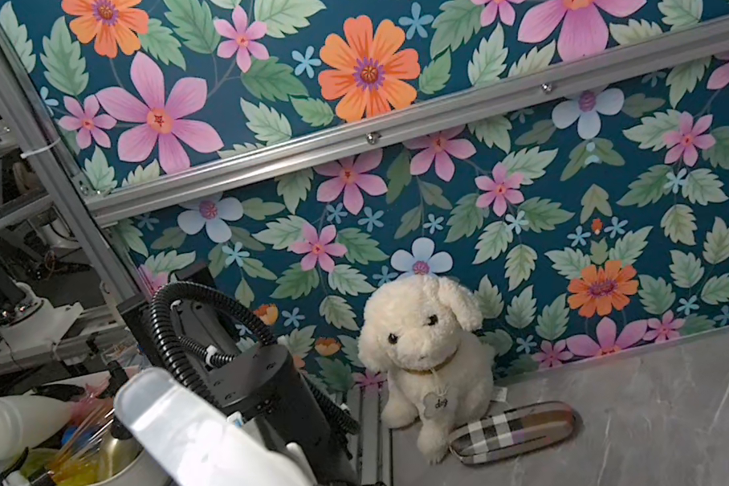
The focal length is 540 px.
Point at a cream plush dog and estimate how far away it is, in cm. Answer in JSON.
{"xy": [421, 345], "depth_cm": 65.3}
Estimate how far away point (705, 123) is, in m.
0.67
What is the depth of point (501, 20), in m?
0.60
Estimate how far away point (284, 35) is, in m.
0.60
